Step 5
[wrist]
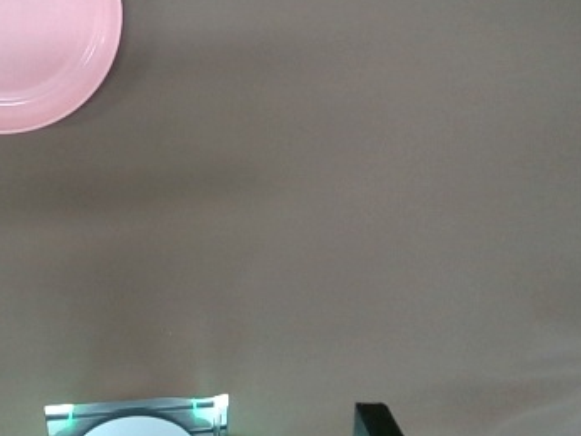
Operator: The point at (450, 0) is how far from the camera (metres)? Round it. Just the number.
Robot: 0.57
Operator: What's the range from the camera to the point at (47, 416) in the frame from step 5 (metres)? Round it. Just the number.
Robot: 0.68
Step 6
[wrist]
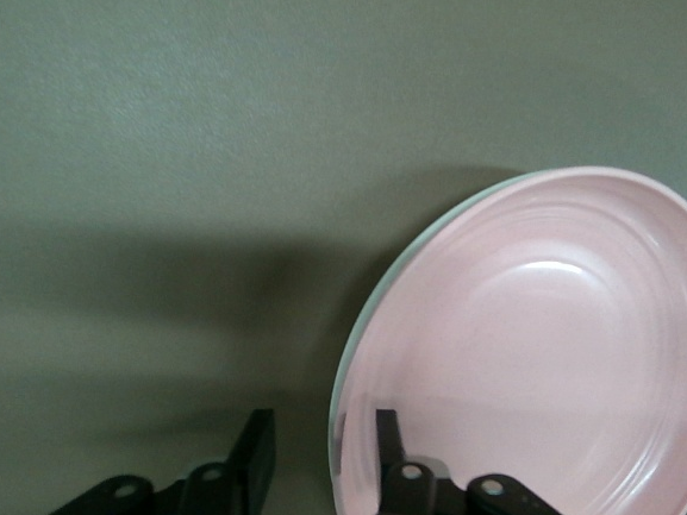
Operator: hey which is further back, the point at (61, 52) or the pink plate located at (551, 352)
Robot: pink plate located at (551, 352)
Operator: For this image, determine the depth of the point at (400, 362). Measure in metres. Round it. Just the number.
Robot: 0.17
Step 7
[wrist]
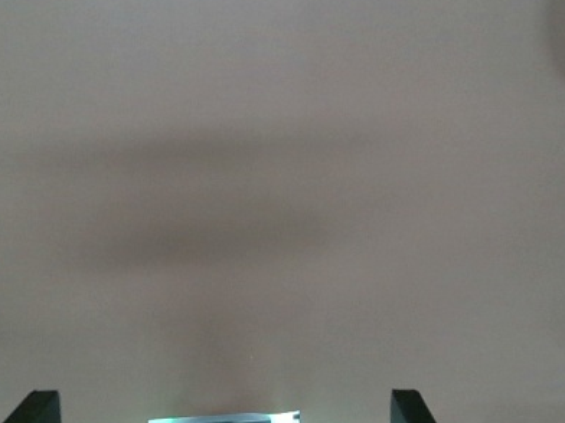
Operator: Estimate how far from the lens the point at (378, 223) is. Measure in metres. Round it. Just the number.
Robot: 0.65
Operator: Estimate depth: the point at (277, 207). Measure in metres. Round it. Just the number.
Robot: 0.63
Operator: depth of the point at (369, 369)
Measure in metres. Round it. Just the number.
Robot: 0.72
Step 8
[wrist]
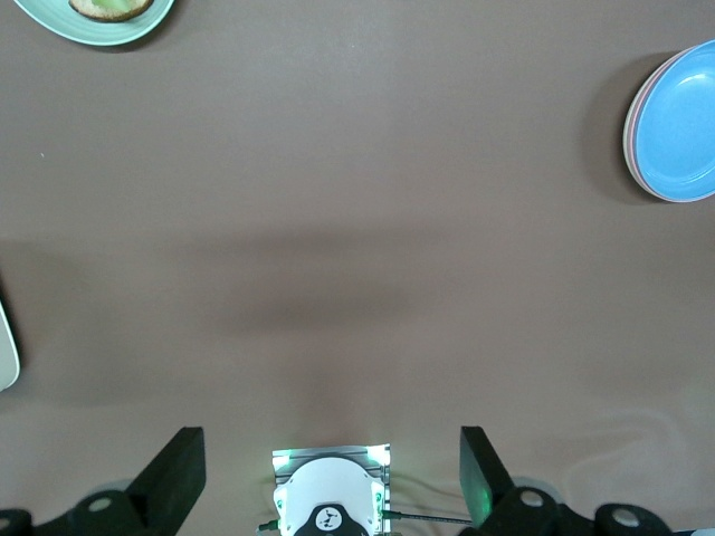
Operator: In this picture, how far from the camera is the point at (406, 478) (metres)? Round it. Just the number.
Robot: 0.75
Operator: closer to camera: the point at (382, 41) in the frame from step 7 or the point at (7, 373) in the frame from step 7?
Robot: point at (382, 41) in the frame from step 7
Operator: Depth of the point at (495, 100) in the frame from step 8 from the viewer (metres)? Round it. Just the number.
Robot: 0.56
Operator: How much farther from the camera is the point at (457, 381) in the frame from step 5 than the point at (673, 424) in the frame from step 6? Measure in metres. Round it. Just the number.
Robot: 0.58
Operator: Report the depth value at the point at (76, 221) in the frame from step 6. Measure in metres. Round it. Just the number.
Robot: 0.16
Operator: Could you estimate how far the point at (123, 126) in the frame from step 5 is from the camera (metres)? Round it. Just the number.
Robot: 0.55
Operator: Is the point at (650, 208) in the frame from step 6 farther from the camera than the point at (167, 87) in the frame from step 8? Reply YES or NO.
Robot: NO
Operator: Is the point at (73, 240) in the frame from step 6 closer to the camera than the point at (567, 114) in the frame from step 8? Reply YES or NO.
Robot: YES
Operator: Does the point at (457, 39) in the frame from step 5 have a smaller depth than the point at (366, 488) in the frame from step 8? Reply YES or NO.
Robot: YES
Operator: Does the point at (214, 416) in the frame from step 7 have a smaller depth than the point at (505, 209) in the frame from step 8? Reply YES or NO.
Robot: NO
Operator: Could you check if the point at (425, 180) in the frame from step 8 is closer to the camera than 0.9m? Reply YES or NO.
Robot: YES
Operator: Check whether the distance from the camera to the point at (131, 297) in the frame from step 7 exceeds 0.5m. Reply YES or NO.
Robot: YES
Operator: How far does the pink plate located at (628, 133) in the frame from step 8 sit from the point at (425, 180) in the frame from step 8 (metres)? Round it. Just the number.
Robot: 0.28
